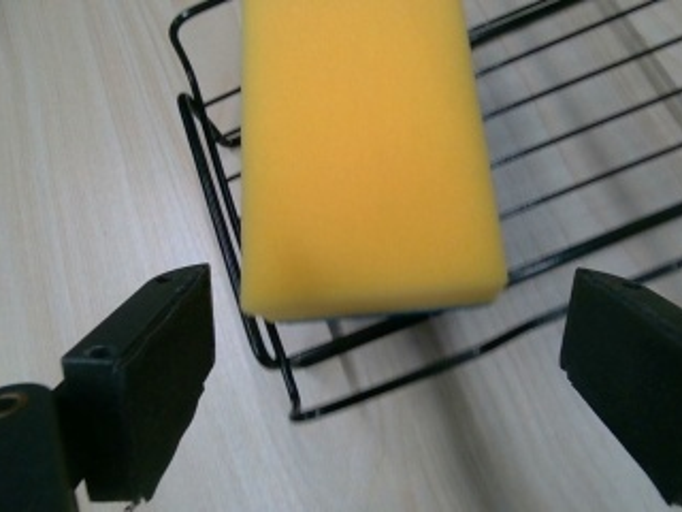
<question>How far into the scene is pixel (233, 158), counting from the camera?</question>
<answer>Approx. 21.3 cm</answer>
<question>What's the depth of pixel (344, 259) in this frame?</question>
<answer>Approx. 11.8 cm</answer>
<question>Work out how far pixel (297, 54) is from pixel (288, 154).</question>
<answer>Approx. 3.2 cm</answer>
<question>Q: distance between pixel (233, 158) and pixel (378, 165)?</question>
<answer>Approx. 11.0 cm</answer>
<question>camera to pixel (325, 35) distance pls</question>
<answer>Approx. 13.6 cm</answer>
